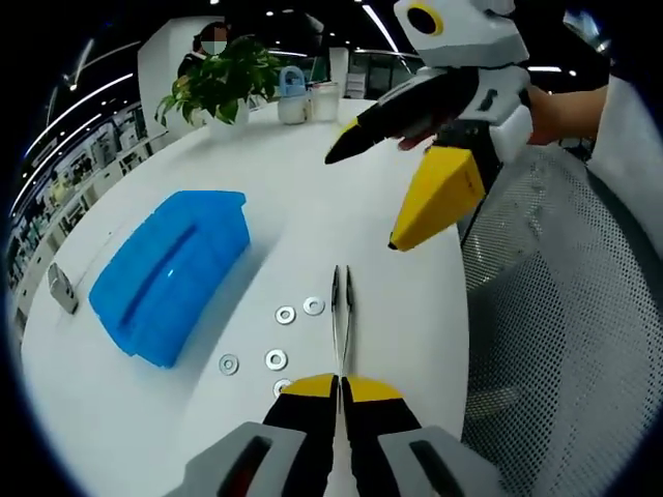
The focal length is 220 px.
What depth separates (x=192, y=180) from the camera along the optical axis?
32.6 centimetres

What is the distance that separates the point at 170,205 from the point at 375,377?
0.271m

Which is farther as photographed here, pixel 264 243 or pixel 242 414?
pixel 264 243

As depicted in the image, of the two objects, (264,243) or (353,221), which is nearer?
(264,243)

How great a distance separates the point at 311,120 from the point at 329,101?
89mm

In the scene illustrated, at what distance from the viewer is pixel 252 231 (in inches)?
8.74

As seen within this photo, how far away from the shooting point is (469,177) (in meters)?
0.073

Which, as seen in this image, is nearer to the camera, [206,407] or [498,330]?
[206,407]

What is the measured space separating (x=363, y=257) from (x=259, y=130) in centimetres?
59.0

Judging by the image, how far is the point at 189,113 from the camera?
394mm

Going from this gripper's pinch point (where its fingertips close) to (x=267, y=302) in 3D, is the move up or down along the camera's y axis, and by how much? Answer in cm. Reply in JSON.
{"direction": "up", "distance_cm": 3.1}

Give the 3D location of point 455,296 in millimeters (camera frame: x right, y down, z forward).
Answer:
(97, 25, 173)

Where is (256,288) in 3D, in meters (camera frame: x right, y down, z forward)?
(-0.074, 0.017, 0.175)

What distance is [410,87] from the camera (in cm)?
10.8

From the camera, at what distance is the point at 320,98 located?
0.499m

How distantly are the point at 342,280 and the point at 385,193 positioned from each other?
156 millimetres

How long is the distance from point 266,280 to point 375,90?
5628 millimetres

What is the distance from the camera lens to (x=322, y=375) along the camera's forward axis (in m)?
0.103

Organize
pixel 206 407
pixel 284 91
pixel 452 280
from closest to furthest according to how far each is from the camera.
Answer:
pixel 206 407, pixel 452 280, pixel 284 91

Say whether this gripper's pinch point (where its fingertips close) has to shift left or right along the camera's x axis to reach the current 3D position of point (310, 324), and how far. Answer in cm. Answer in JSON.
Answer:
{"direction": "left", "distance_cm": 2.8}

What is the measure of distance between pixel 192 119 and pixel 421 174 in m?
0.748

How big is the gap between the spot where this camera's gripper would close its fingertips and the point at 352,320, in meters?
0.048

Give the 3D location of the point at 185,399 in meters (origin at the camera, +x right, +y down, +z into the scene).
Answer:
(-0.117, 0.097, 0.108)

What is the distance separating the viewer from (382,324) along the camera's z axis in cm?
15.7

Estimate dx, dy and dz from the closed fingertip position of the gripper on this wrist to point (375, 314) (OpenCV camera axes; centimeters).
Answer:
(2.0, -2.3, 4.7)

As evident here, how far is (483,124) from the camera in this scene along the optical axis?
6.5 centimetres

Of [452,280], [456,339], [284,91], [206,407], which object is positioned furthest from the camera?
[284,91]
